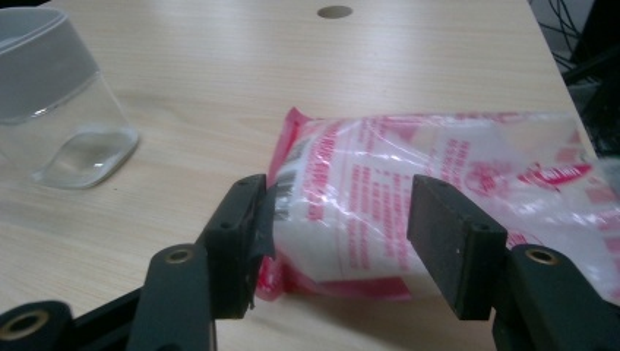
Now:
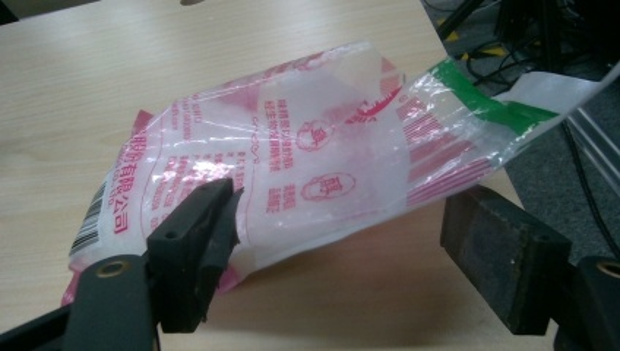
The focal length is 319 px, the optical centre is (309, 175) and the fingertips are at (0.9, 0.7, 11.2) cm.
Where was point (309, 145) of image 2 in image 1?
[477, 188]
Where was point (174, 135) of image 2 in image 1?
[358, 145]
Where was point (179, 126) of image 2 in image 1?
[364, 139]
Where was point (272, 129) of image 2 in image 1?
[445, 164]
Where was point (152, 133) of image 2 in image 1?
[340, 139]
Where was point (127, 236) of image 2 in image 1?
[320, 226]
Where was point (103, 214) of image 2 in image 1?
[295, 198]
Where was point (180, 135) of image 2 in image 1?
[363, 147]
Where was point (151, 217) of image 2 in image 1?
[348, 217]
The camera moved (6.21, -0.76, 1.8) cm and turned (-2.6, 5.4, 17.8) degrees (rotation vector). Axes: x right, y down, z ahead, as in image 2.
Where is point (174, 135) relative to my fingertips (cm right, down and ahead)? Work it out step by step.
In image 1: (358, 145)
Lens distortion: small
Without the rotation = (358, 145) rotated by (2.6, -5.4, -17.8) degrees = (315, 122)
Disparity in x = 315 - 174 = 141 px
Pixels from centre = 315 - 309 = 6 px
Depth = (focal length · move right - pixels from centre · move ahead) / disparity = (319 · 6.21 - 6 · 1.8) / 141 = (1980.99 - 10.8) / 141 = 1970.19 / 141 = 14.0 cm
Right of the camera = (x - centre x) · depth / focal length = (174 - 309) · 14.0 / 319 = -5.9 cm
Down from the camera = (y - centre y) · depth / focal length = (135 - 175) · 14.0 / 319 = -1.8 cm
From the fingertips = (right, down, depth) - fingertips = (-5.9, -1.8, 14.0) - (0.9, 0.7, 11.2) = (-6.8, -2.5, 2.8) cm
If I closed now, would that point be between the fingertips? no
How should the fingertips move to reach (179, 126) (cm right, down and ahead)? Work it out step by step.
In image 1: (364, 139)
Lens distortion: small
Without the rotation = (364, 139) rotated by (2.6, -5.4, -17.8) degrees = (318, 114)
Disparity in x = 318 - 179 = 139 px
Pixels from centre = 318 - 309 = 9 px
Depth = (focal length · move right - pixels from centre · move ahead) / disparity = (319 · 6.21 - 9 · 1.8) / 139 = (1980.99 - 16.2) / 139 = 1964.79 / 139 = 14.1 cm
Right of the camera = (x - centre x) · depth / focal length = (179 - 309) · 14.1 / 319 = -5.7 cm
Down from the camera = (y - centre y) · depth / focal length = (126 - 175) · 14.1 / 319 = -2.2 cm
From the fingertips = (right, down, depth) - fingertips = (-5.7, -2.2, 14.1) - (0.9, 0.7, 11.2) = (-6.6, -2.9, 2.9) cm
If I closed now, would that point be between the fingertips? no
